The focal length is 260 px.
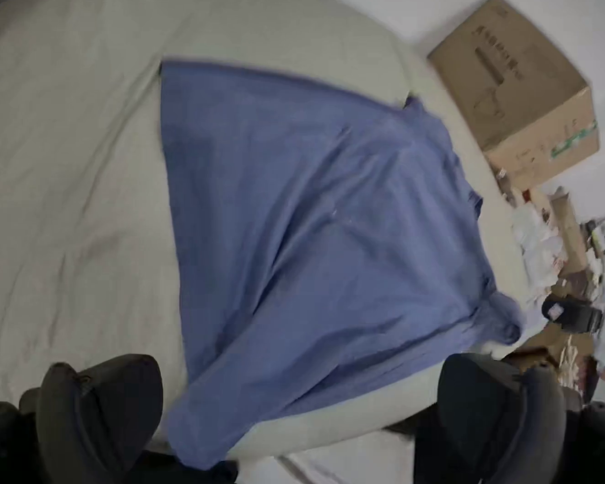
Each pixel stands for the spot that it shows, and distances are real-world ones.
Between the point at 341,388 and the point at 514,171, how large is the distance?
1096 millimetres

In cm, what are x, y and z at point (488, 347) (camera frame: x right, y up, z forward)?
(35.0, -20.0, 38.4)

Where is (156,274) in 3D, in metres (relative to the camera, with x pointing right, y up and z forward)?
(-0.116, -0.027, 0.185)

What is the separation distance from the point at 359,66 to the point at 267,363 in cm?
57.0

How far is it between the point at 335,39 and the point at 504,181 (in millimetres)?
814

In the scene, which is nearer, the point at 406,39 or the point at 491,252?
the point at 491,252

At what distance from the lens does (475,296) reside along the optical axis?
0.394 m

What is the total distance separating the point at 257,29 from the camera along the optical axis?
0.355m

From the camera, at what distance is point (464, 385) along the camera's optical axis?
0.222ft

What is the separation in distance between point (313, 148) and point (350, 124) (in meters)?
0.098

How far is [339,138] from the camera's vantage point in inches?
13.09

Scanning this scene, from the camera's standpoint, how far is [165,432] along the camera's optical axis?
14.1 cm

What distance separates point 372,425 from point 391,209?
0.867 feet

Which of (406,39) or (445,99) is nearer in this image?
(445,99)

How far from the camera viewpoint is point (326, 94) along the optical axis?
1.158ft

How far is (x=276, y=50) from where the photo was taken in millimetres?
355

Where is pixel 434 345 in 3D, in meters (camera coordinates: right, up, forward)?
(0.175, -0.138, 0.303)

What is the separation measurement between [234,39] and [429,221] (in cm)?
41.9

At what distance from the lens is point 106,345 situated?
14.9cm

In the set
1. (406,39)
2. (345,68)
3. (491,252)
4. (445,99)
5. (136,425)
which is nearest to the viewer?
(136,425)

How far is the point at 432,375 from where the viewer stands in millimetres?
298

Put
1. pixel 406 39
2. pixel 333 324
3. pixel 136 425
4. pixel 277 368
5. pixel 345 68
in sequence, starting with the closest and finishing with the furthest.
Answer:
pixel 136 425, pixel 277 368, pixel 333 324, pixel 345 68, pixel 406 39

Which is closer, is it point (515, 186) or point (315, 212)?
point (315, 212)
